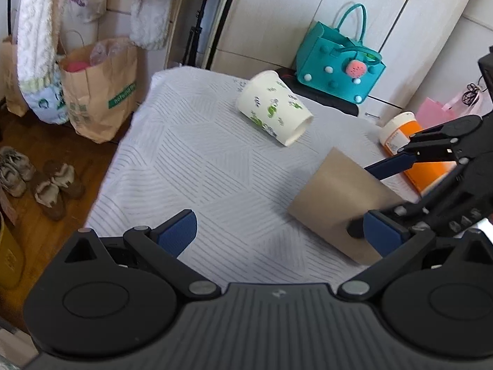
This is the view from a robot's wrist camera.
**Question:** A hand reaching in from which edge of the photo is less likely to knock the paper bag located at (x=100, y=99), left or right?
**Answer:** right

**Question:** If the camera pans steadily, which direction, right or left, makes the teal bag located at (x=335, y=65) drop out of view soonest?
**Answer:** left

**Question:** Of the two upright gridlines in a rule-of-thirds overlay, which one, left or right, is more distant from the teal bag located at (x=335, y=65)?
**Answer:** left

